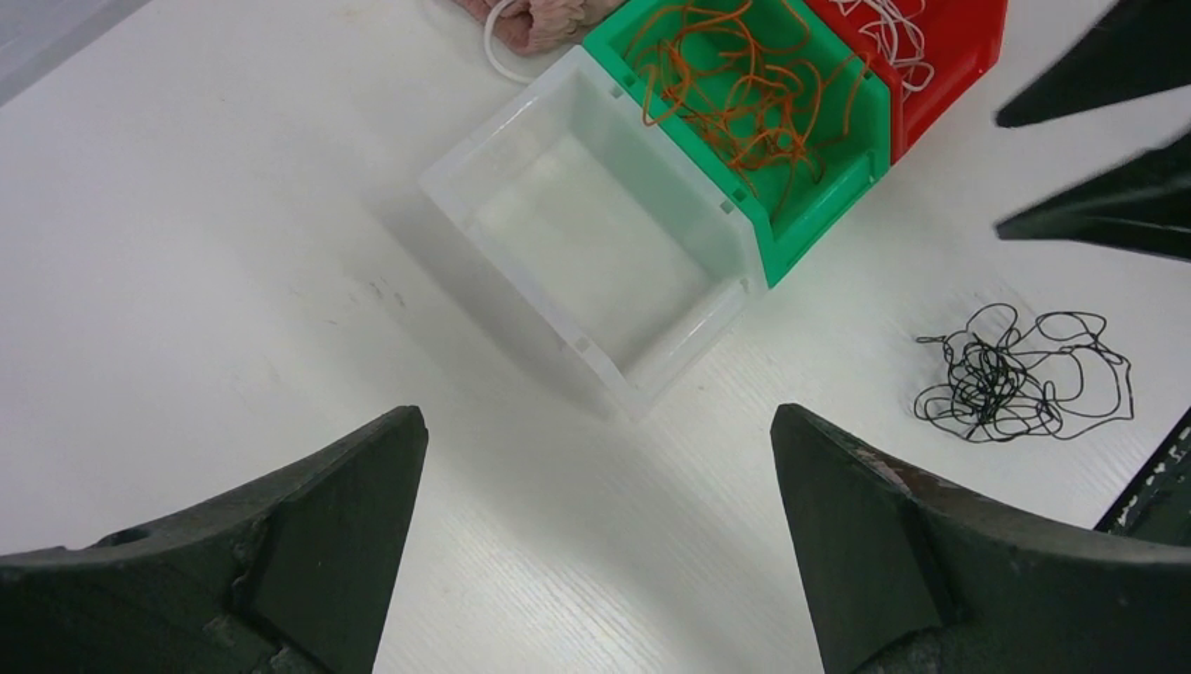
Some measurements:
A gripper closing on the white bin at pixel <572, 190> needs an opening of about 11.7cm.
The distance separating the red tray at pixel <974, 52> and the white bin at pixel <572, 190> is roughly 28.7cm.
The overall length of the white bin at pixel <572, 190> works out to 18.1cm.
